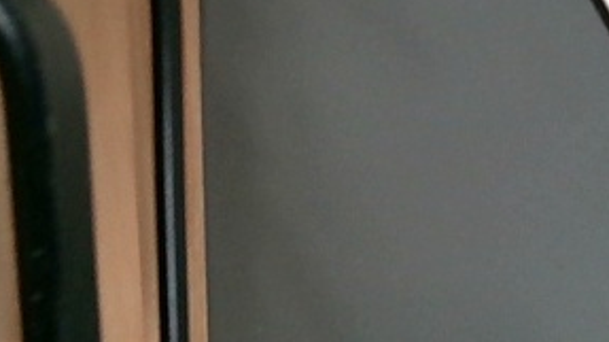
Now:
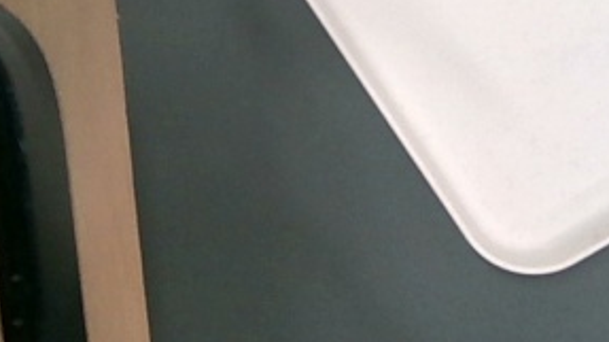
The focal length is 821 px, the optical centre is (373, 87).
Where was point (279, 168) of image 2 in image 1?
[540, 161]
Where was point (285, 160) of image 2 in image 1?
[548, 152]
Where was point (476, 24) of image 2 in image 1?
out of view
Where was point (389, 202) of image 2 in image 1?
out of view
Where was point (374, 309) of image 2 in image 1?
out of view
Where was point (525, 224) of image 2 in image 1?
out of view
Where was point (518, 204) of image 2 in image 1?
out of view
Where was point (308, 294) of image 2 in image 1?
[555, 290]
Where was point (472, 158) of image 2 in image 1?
out of view
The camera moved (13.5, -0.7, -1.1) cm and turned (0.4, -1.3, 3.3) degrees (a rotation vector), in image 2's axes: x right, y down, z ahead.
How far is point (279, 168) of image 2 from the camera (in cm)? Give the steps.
Same point in image 1: (540, 161)
Lens distortion: small
Without the rotation = (540, 161) rotated by (-0.4, 1.3, -3.3) degrees = (564, 157)
Disparity in x = 564 - 279 = 285 px
Pixels from centre = 564 - 373 = 191 px
Depth = (focal length · move right - pixels from centre · move ahead) / disparity = (821 · 13.5 - 191 · (-1.1)) / 285 = (11083.5 - (-210.1)) / 285 = 11293.6 / 285 = 39.6 cm
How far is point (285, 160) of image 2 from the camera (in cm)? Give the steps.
Same point in image 1: (548, 152)
Lens distortion: small
Without the rotation = (548, 152) rotated by (-0.4, 1.3, -3.3) degrees = (571, 147)
Disparity in x = 571 - 285 = 286 px
Pixels from centre = 571 - 373 = 198 px
Depth = (focal length · move right - pixels from centre · move ahead) / disparity = (821 · 13.5 - 198 · (-1.1)) / 286 = (11083.5 - (-217.8)) / 286 = 11301.3 / 286 = 39.5 cm
